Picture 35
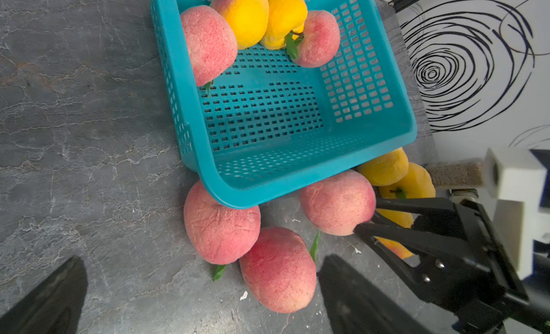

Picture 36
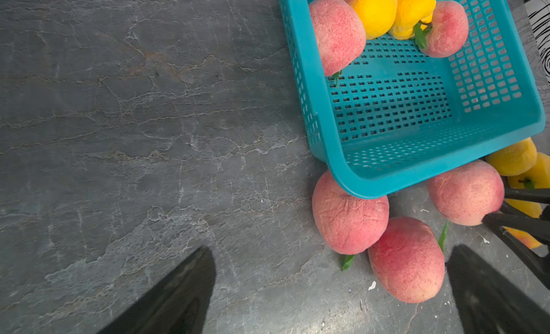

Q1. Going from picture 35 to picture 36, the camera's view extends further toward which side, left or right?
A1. left

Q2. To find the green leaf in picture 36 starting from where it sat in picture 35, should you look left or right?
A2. right

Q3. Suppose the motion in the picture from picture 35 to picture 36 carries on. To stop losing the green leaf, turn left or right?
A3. right

